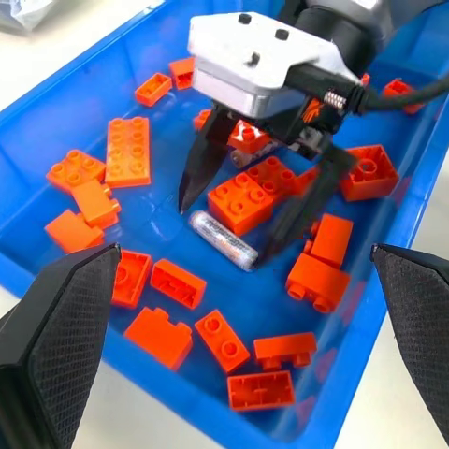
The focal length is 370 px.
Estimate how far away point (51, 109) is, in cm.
23.4
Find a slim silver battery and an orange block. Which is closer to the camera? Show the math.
Slim silver battery: pixel (201, 222), depth: about 22.5 cm
Orange block: pixel (223, 340), depth: about 18.6 cm
Compare the depths: 18.6 < 22.5
Answer: orange block
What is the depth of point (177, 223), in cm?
23.8
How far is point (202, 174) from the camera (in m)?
0.233
